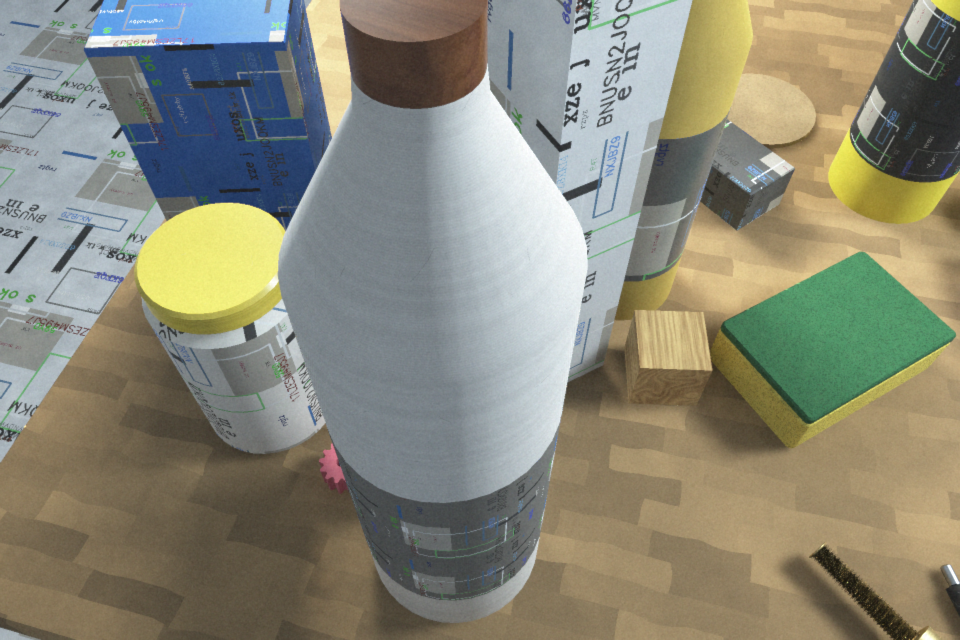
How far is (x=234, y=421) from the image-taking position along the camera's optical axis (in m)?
0.400

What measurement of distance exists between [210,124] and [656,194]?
0.248 meters

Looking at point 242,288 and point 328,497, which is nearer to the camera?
point 242,288

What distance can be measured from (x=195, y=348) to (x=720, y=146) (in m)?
0.374

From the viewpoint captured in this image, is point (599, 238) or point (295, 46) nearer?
point (599, 238)

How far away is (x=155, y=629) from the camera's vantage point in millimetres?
381

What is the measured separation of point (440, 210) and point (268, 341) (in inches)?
8.04

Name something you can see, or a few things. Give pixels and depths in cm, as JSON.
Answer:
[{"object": "coaster", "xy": [772, 111], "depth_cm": 60.2}, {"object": "bolt", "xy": [870, 599], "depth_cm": 37.4}]

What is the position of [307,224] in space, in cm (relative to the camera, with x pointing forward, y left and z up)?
(19.5, 4.4, 2.4)

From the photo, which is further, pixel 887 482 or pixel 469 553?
pixel 887 482

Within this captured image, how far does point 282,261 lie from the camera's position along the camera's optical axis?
0.693ft

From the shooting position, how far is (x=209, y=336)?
342mm

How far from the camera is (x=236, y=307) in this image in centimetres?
33.2

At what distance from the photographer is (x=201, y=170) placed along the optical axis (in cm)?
45.6

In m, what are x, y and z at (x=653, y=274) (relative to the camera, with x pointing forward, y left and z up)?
(0.456, -0.103, 0.027)

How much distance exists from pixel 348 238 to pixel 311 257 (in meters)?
0.017

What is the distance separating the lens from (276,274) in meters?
0.342

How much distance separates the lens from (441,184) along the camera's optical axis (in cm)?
17.1
